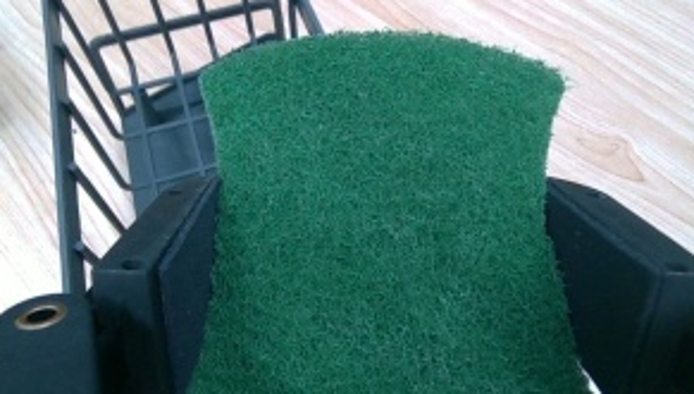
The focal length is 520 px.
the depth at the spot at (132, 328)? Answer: 2.7 in
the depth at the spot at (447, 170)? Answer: 3.6 in
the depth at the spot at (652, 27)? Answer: 12.9 in
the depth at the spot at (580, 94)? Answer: 11.7 in
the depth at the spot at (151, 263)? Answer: 2.7 in
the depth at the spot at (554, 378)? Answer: 3.2 in
